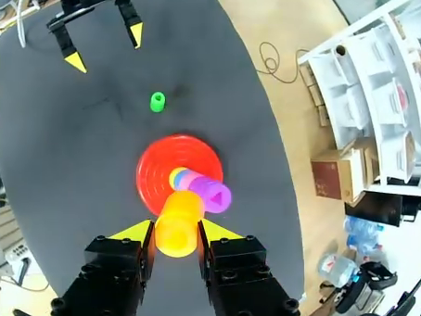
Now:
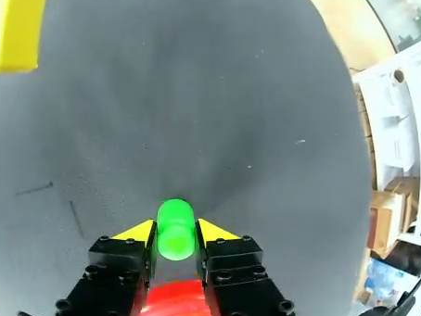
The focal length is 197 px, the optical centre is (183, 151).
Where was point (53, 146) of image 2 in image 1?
[112, 84]
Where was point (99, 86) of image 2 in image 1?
[132, 60]
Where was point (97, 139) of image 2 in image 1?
[133, 79]
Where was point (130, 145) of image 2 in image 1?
[147, 80]
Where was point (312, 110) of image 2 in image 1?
[219, 64]
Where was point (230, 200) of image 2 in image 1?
[185, 97]
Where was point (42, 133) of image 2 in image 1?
[106, 79]
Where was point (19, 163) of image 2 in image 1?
[91, 93]
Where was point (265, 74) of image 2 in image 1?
[196, 53]
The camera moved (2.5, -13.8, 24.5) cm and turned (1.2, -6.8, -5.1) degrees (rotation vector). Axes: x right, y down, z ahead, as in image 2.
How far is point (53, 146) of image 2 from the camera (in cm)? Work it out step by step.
Same point in image 1: (112, 84)
Lens distortion: too large to triangulate
Depth: about 14.3 cm
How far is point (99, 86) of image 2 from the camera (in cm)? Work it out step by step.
Same point in image 1: (132, 60)
Lens distortion: too large to triangulate
Depth: about 14.5 cm
